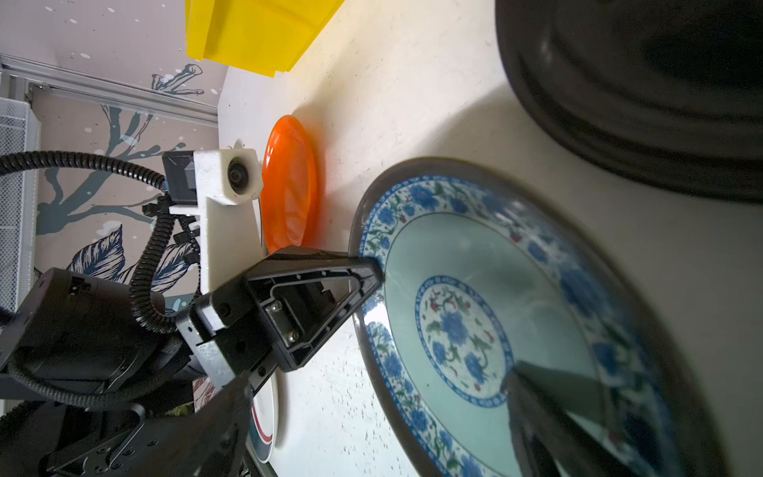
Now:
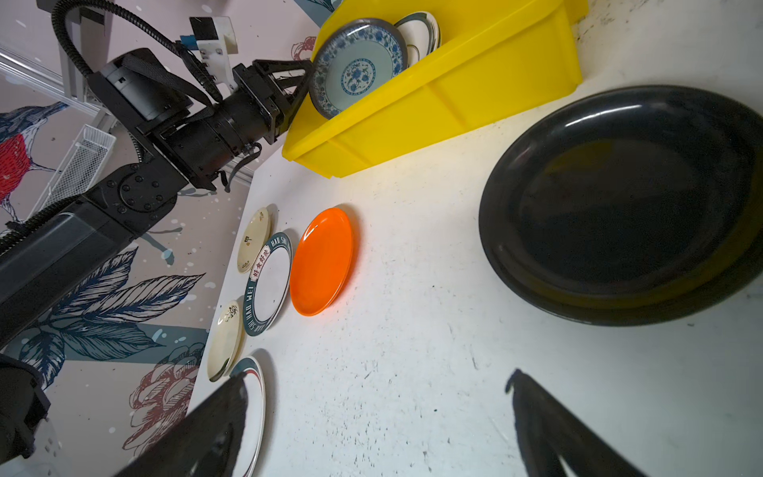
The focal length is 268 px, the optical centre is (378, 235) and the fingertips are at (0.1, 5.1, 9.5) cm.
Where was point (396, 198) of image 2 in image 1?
[356, 67]
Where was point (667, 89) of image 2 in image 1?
out of view
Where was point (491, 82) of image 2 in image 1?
out of view
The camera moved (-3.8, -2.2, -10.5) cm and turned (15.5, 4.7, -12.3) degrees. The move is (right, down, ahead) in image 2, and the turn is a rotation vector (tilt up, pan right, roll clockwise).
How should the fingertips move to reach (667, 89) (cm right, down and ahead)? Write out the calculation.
In image 1: out of view, so can't triangulate
Estimated depth ≈ 16.4 cm
Right of the camera ≈ 17.7 cm
Down from the camera ≈ -8.4 cm
From the fingertips = (right, down, depth) − fingertips = (17.7, -8.4, 16.4) − (0.1, 5.1, 9.5) = (17.6, -13.5, 6.9) cm
Would closing now pinch that exact spot? no
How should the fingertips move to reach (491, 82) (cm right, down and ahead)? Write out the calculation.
In image 1: out of view, so can't triangulate
Estimated depth ≈ 22.2 cm
Right of the camera ≈ 9.3 cm
Down from the camera ≈ -11.8 cm
From the fingertips = (right, down, depth) − fingertips = (9.3, -11.8, 22.2) − (0.1, 5.1, 9.5) = (9.2, -16.9, 12.7) cm
Would closing now pinch that exact spot? no
